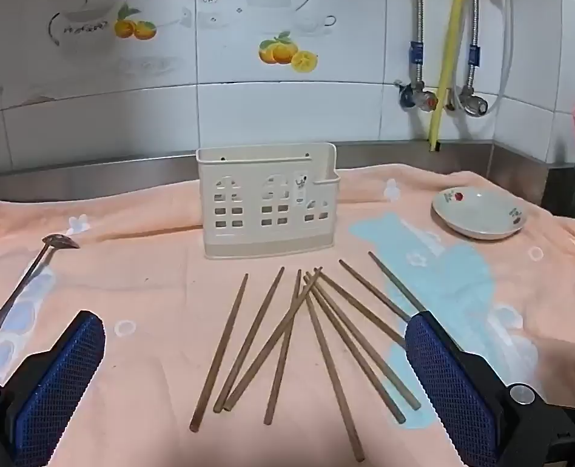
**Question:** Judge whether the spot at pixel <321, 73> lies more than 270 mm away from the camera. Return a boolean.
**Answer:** true

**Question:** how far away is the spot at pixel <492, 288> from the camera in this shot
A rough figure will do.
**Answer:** about 46 cm

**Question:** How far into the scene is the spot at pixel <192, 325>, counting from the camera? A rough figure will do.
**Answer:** about 39 cm

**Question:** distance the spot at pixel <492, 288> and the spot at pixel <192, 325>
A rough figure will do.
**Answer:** about 39 cm

